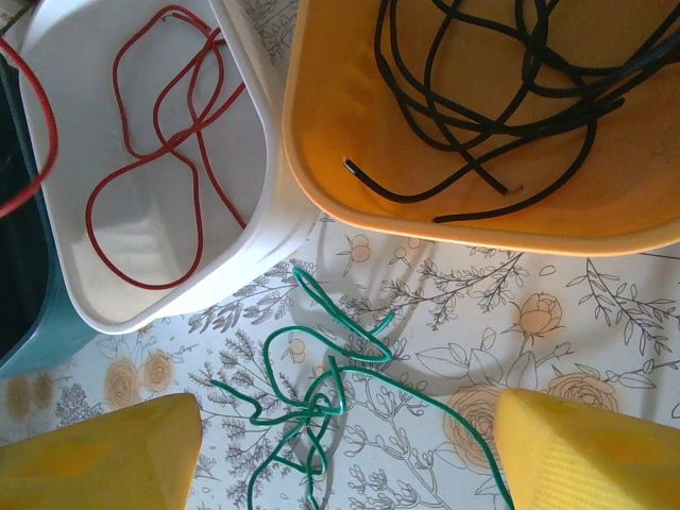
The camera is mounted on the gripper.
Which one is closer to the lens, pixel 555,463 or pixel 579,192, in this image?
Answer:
pixel 555,463
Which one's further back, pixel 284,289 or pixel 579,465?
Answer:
pixel 284,289
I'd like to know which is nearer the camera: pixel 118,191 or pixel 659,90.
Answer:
pixel 659,90
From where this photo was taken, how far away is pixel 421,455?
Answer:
7.9 inches
